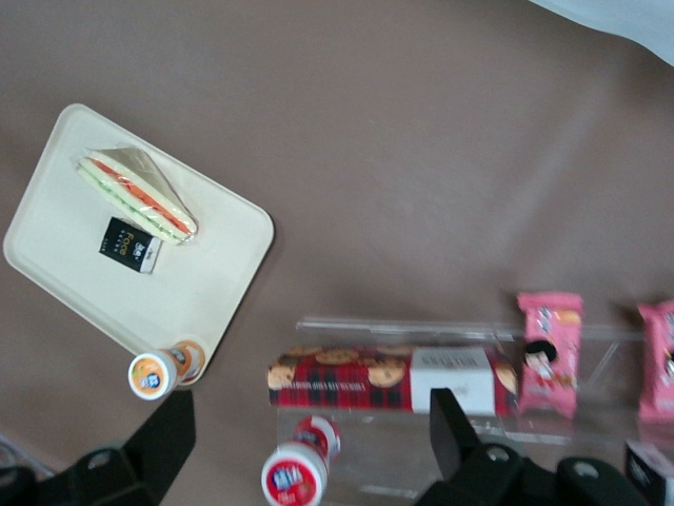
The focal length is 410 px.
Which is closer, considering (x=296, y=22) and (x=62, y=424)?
(x=296, y=22)

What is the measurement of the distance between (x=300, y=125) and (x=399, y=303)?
0.847 feet

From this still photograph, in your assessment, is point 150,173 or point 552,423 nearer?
point 552,423

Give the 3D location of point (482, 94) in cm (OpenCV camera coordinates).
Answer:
(16.6, -18.7, 47.4)

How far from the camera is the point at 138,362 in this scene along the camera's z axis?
0.475 m

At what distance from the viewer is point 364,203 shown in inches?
19.86

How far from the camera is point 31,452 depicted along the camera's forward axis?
613 millimetres

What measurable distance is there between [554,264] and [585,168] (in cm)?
11.2

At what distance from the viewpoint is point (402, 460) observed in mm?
484

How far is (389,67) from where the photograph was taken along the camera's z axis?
1.636 feet

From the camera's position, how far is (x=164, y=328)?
56.2cm

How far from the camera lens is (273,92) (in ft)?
1.743

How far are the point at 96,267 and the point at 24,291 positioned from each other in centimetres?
13.8

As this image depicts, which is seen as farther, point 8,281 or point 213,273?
point 8,281

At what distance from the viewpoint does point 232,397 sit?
1.779 ft

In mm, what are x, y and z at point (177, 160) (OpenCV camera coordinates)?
(-228, -129, 560)

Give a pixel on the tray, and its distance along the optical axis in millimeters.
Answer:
[216, 278], 545 millimeters

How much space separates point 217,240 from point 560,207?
42.5 cm
